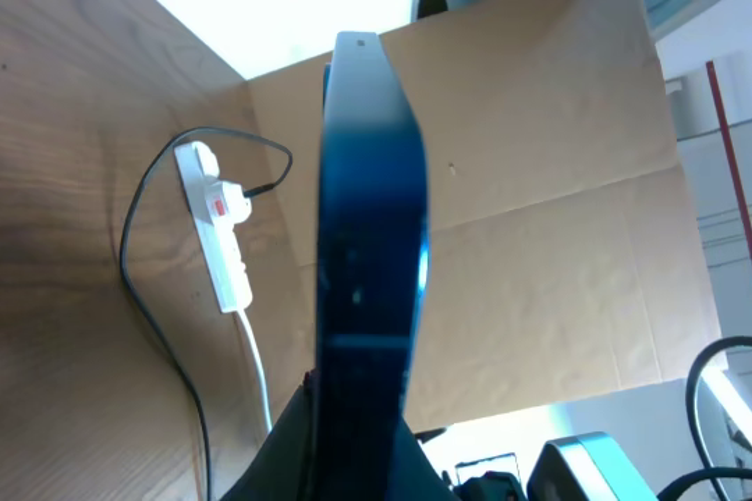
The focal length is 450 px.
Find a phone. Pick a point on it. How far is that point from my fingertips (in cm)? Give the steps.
Where the fingertips would meet: at (341, 411), depth ≈ 9.5 cm
Phone: at (371, 251), depth ≈ 5.1 cm
Ahead = object depth − fingertip depth = 5.1 − 9.5 = -4.4 cm
Right of the fingertips ≈ 0.4 cm
Down from the fingertips ≈ -3.4 cm
Distance = √(ahead² + right² + down²) = √((-4.4)² + 0.4² + (-3.4)²) = 5.6 cm
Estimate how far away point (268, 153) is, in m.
0.968
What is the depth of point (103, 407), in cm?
31.4
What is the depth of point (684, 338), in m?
0.844
